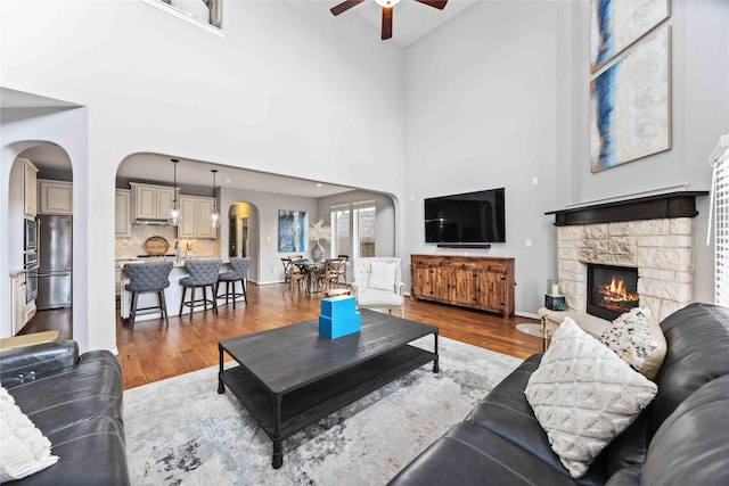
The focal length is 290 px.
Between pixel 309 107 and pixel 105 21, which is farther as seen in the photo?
pixel 309 107

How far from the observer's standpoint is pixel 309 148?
4.55 metres

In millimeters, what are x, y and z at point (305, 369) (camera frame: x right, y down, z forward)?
(-349, 752, 1712)

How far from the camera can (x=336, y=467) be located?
150 cm

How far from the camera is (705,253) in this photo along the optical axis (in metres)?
2.31

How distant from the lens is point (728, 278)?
1.96 m

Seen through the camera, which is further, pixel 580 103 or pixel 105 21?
pixel 580 103

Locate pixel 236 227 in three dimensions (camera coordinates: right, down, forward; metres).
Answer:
(-4.36, -0.54, 9.80)

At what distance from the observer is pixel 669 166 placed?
2598mm

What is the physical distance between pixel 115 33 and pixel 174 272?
3125mm

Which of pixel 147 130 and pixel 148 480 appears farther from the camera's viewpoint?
pixel 147 130

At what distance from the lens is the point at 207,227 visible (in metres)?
7.44

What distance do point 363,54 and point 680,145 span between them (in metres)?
4.93

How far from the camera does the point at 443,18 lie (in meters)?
5.36

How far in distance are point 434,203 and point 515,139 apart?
5.48 feet

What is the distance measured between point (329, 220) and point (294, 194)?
1.28 m

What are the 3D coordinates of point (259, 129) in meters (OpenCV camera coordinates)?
(-1.46, -1.58, 3.99)

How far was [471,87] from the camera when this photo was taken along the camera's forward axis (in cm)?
505

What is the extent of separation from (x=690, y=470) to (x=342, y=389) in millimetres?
1663

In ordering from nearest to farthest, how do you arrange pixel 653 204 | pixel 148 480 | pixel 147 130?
1. pixel 148 480
2. pixel 653 204
3. pixel 147 130

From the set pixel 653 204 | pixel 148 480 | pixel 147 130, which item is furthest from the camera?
pixel 147 130

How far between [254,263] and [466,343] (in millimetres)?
6639

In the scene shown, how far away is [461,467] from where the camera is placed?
3.09 feet
